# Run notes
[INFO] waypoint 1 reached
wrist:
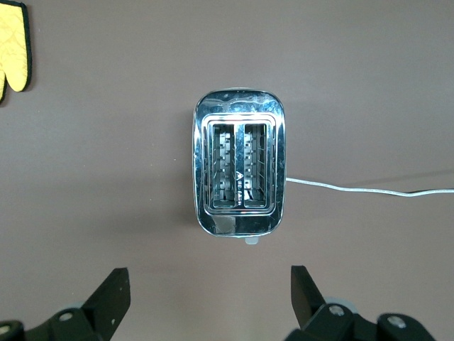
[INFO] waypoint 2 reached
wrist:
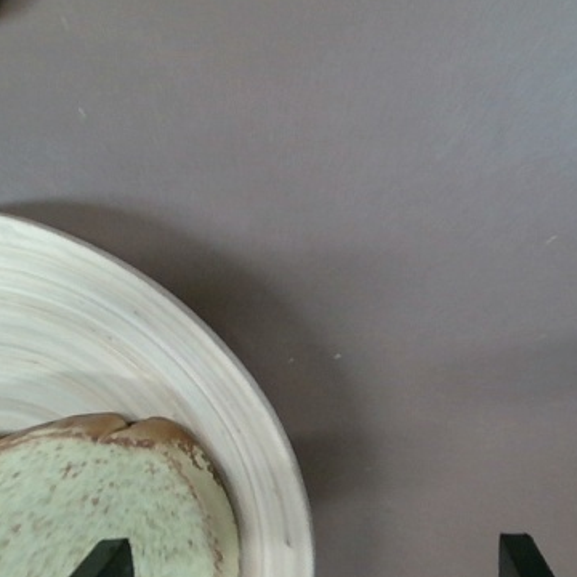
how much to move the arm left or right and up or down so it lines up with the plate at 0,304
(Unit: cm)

left by 13.3 cm and up by 5.7 cm

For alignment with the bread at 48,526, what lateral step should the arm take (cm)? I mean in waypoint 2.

left by 11.9 cm

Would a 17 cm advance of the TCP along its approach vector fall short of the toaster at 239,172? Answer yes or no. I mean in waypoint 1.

yes

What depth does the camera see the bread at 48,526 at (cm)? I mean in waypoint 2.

around 26.0 cm

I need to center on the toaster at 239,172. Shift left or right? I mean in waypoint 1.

right

